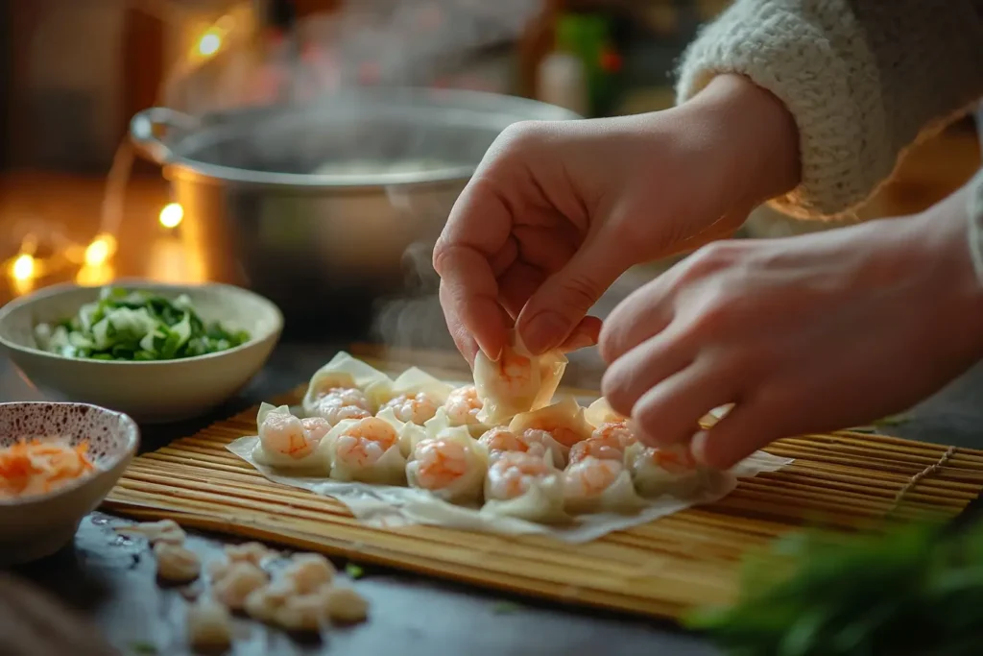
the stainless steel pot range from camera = 0.899m.
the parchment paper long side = 0.231m.
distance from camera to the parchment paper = 0.689m.
